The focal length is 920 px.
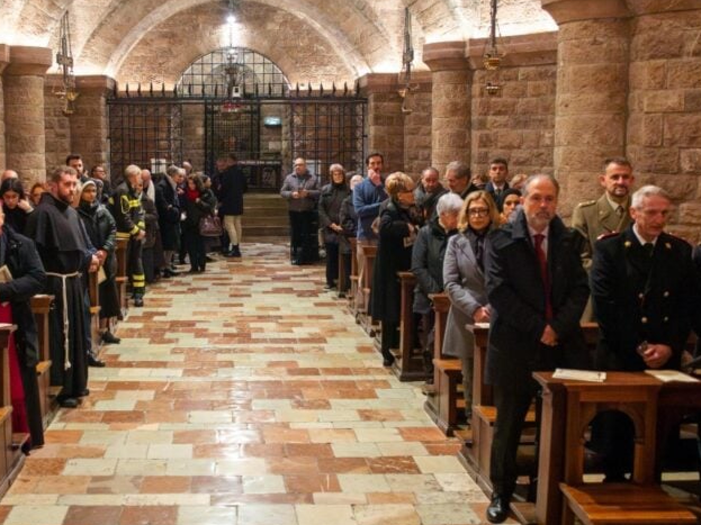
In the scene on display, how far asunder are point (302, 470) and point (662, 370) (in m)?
2.20

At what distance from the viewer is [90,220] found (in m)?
7.92

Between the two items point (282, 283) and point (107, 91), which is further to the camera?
point (107, 91)

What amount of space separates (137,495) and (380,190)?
20.9 feet

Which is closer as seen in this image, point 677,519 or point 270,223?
point 677,519

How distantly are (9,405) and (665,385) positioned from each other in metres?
3.53

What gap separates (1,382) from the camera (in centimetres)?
519

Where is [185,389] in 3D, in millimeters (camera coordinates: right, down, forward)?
(-1383, 1063, 7566)

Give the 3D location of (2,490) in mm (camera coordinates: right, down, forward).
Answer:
(-2000, 1320, 5097)

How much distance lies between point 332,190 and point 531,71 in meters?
2.94

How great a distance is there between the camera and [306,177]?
50.3ft

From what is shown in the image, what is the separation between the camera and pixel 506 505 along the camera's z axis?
16.6ft

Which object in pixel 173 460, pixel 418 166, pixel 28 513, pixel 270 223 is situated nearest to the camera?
pixel 28 513

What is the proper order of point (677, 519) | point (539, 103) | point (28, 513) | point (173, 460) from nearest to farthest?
point (677, 519) < point (28, 513) < point (173, 460) < point (539, 103)

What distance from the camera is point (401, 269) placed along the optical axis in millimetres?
8369

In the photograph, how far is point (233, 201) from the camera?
1649cm

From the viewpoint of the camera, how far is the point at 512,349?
4.88 m

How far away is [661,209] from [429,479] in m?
2.06

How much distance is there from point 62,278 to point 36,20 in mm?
6993

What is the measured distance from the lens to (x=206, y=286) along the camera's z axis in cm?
1342

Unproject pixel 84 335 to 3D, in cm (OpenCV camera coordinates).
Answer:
(-214, 59, 721)

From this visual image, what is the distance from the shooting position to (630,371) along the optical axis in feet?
16.3

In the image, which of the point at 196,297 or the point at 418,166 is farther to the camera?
the point at 418,166
